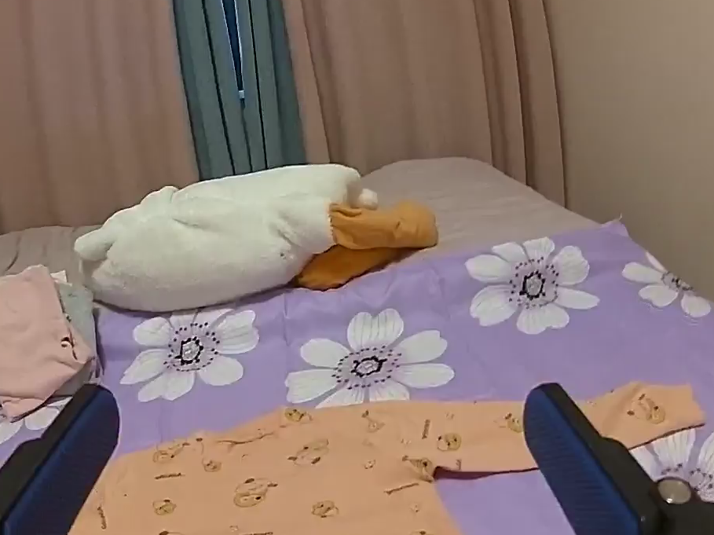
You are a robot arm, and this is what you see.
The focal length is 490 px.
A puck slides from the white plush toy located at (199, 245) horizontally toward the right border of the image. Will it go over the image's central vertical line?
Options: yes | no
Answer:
yes
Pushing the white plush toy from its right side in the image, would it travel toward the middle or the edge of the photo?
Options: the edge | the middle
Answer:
the edge
